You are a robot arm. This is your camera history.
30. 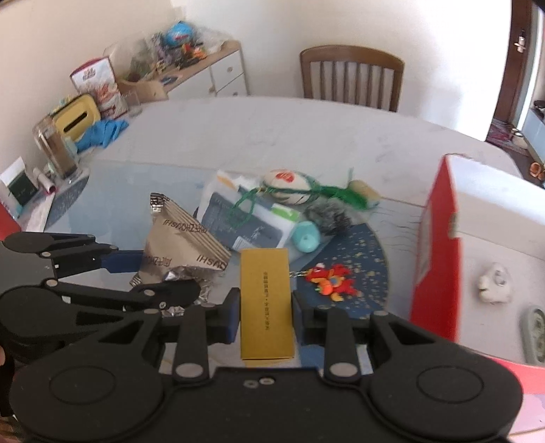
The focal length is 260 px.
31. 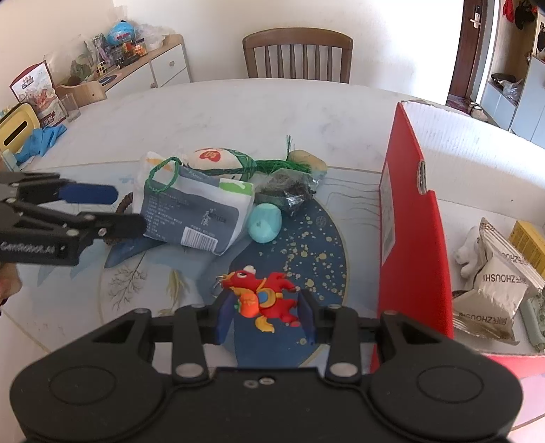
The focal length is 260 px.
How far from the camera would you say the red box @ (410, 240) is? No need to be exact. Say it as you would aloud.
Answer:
Fifteen centimetres
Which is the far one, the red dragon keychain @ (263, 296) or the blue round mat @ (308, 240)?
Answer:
The blue round mat
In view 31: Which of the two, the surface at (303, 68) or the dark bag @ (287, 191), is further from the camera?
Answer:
The surface at (303, 68)
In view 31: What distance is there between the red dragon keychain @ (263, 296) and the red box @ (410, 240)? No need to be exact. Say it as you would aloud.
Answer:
Ten centimetres
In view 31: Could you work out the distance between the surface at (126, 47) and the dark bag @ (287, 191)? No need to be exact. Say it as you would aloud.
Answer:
One hundred ten centimetres
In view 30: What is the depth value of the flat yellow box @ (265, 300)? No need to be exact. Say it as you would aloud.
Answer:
Thirteen centimetres
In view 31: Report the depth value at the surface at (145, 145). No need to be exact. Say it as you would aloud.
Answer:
Thirty-eight centimetres
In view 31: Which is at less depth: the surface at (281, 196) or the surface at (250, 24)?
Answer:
The surface at (281, 196)
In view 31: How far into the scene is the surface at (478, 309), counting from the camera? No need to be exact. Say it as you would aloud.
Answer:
Fifteen centimetres
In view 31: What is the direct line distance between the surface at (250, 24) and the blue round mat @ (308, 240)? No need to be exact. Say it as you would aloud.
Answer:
One hundred twelve centimetres
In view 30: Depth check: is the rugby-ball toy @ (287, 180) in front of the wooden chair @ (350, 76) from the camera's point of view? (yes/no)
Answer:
Yes
